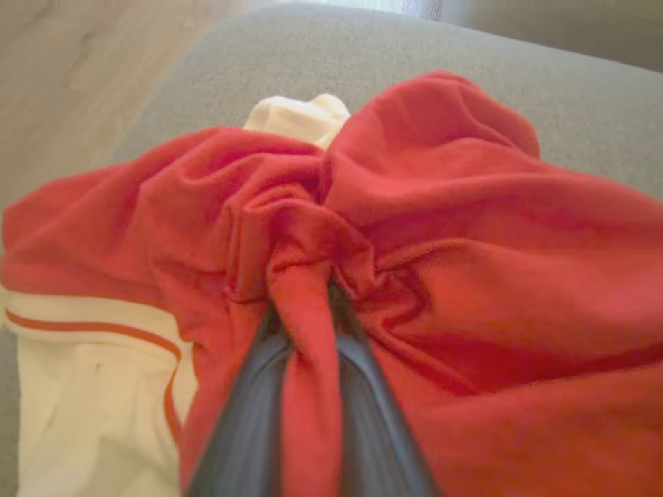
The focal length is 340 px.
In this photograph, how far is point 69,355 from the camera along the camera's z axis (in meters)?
0.108

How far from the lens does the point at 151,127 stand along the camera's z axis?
177mm

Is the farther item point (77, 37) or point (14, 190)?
point (77, 37)

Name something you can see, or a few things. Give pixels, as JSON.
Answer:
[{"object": "white panel", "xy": [87, 387]}]

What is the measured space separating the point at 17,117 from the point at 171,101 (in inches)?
28.91

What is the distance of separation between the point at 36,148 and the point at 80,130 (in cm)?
8.7

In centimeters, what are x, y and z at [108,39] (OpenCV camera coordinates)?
(-51.3, -48.4, 74.8)

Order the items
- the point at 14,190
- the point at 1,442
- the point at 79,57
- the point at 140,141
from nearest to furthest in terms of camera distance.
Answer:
1. the point at 1,442
2. the point at 140,141
3. the point at 14,190
4. the point at 79,57

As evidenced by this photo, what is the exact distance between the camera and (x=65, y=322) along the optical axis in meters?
0.110

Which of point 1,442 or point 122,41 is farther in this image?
point 122,41

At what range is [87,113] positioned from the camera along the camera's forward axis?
657mm

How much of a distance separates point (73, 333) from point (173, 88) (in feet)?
0.483

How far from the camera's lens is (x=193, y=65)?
0.659ft

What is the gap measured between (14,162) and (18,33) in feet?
1.262

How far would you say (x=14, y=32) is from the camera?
724 mm

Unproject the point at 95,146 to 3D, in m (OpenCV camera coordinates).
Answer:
(-0.452, -0.197, 0.621)

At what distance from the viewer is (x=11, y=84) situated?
66.8cm

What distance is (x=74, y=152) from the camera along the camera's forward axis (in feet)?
2.013
